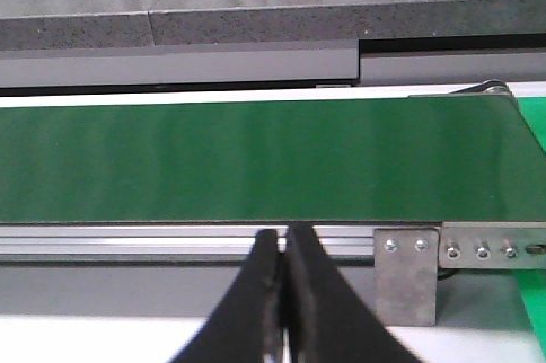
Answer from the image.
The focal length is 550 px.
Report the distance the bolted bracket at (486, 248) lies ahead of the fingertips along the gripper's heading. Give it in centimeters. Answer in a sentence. Counting only the direction the gripper points, the bolted bracket at (486, 248) is ahead of the jaw tips by 14.8 centimeters.
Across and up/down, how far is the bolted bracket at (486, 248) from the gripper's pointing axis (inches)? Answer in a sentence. The sideways and vertical offset from the gripper's axis to the bolted bracket at (486, 248) is 4.0 inches right and 3.7 inches down.
